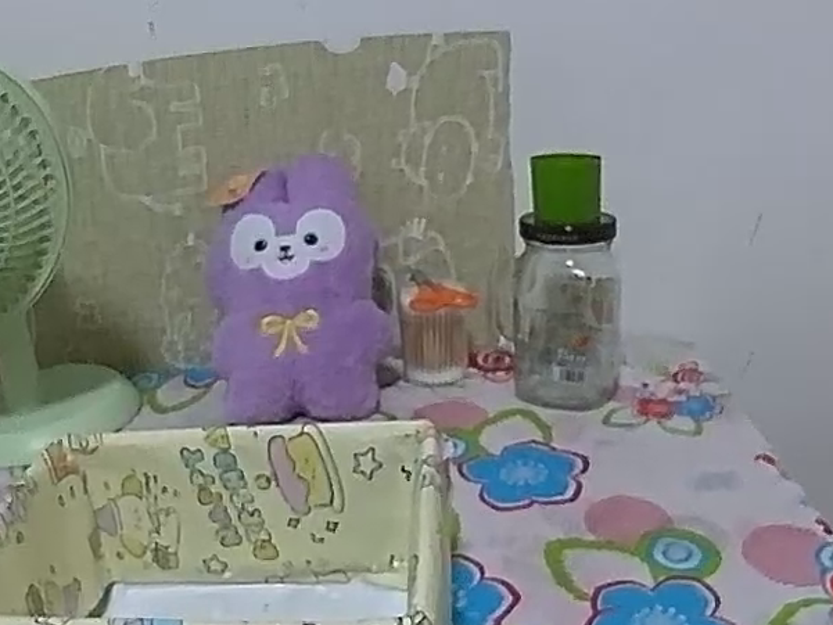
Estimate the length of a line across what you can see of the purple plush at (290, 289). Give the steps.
Physical size ~ 12.6 cm
Edge pixels: (211, 295), (371, 284)
Apparent size = sqrt((371 - 211)**2 + (295 - 284)**2) = 160 px
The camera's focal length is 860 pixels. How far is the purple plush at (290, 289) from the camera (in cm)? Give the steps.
Distance from the camera = focal length * physical size / apparent size = 860 * 12.6 / 160 = 67.7 cm
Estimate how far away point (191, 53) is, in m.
0.654
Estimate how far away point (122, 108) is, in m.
0.672
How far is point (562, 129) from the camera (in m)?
0.687
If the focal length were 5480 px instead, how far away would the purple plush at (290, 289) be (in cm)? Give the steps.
Distance from the camera = focal length * physical size / apparent size = 5480 * 12.6 / 160 = 431.6 cm
